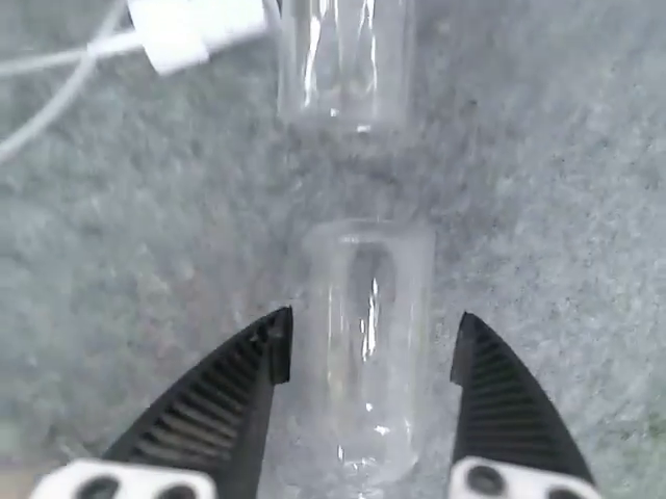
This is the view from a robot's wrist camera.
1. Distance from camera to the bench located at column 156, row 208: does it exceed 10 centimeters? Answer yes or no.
yes
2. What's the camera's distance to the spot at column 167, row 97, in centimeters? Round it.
Maybe 16 centimeters.
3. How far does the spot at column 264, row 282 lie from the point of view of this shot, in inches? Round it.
Depth: 7 inches.
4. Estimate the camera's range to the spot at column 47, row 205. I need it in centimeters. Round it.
I'd estimate 16 centimeters.
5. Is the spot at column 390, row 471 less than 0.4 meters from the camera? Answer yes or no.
yes
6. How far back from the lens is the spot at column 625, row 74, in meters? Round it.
Approximately 0.20 meters.
